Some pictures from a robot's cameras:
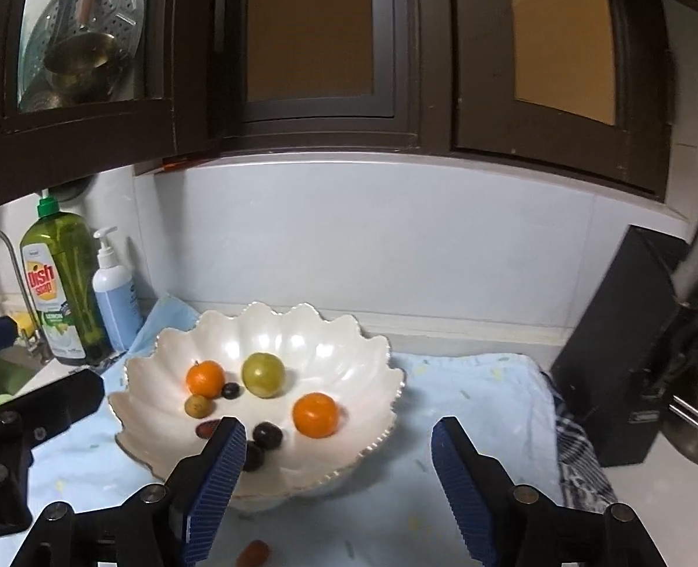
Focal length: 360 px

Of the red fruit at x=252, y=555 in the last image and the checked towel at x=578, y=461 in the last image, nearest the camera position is the red fruit.
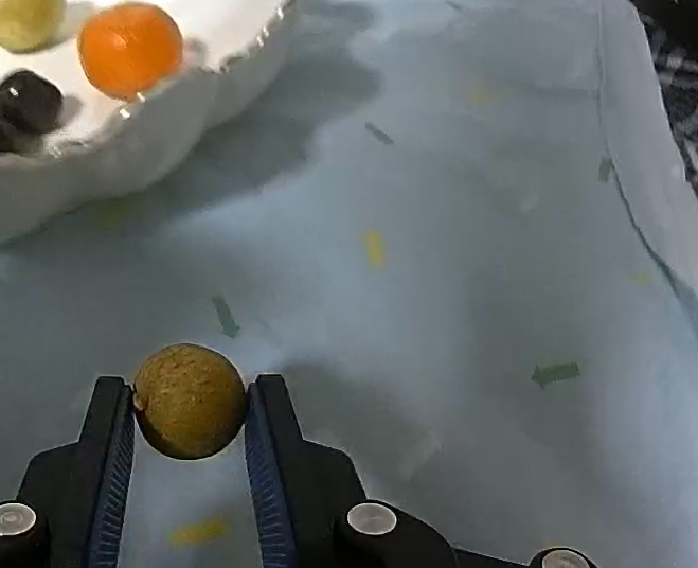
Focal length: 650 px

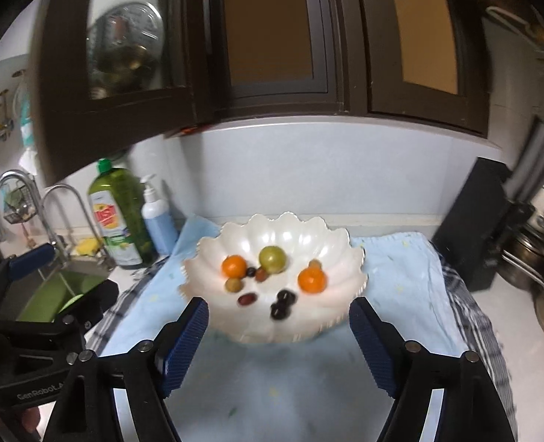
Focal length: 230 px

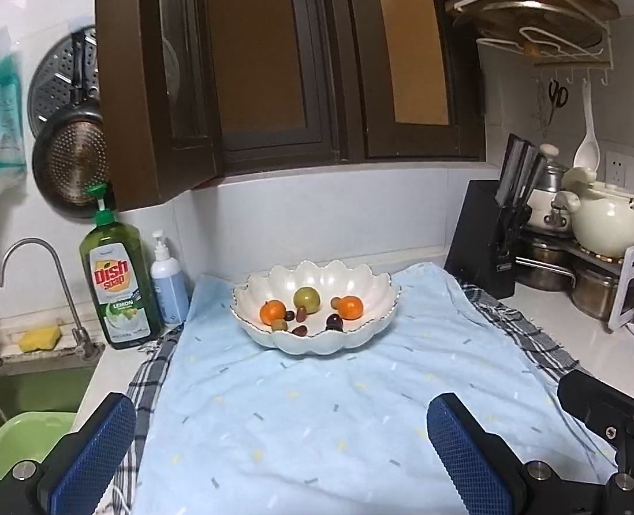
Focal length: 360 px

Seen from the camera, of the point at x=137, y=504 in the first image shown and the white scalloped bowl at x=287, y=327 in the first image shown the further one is the white scalloped bowl at x=287, y=327 in the first image shown.
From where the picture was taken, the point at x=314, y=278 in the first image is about 448mm away.
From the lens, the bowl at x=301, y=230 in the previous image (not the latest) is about 441mm away.
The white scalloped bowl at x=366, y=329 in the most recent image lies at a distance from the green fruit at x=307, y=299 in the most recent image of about 167mm.
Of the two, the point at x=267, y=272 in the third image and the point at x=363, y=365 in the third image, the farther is the point at x=267, y=272 in the third image.
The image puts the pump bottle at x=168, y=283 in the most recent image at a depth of 601mm.
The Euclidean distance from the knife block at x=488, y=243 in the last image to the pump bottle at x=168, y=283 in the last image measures 612mm.
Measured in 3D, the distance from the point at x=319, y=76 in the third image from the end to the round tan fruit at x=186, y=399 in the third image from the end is 211mm.
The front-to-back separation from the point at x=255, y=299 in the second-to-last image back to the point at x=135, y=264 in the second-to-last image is 98mm.
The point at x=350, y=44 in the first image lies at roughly 464mm from the camera.
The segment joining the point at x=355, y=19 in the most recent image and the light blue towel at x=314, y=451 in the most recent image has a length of 825mm.
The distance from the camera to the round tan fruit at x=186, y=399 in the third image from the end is 112mm.
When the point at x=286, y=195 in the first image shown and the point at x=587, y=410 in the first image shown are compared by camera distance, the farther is the point at x=286, y=195 in the first image shown.
